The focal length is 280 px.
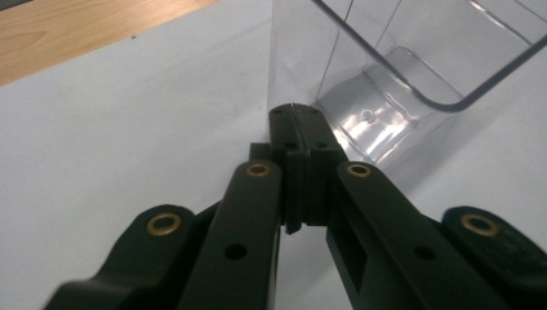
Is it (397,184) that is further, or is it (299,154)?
(397,184)

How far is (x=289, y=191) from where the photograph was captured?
9.1 cm

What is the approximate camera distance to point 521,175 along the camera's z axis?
165 mm

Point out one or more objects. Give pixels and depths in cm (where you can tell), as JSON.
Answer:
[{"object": "desk", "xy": [128, 149], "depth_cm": 15.8}, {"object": "organizer", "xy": [387, 78]}]

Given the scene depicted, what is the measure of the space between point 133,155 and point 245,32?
114 millimetres

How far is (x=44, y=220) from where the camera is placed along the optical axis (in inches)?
5.48

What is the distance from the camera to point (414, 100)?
0.604 ft

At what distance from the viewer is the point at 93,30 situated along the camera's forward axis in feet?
0.704

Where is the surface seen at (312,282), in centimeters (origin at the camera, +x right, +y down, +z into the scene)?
(1.9, 6.1, 13.5)

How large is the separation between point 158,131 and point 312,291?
121 mm

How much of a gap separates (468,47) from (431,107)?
72 mm

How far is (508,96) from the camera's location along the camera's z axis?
0.622 feet

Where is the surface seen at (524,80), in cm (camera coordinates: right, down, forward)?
(17.7, -5.3, 19.6)

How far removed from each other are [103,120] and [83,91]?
27 mm

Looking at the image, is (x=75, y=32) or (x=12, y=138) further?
(x=75, y=32)

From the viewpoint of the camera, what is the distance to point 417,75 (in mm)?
194

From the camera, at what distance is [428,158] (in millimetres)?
166

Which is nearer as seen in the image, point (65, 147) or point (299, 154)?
point (299, 154)
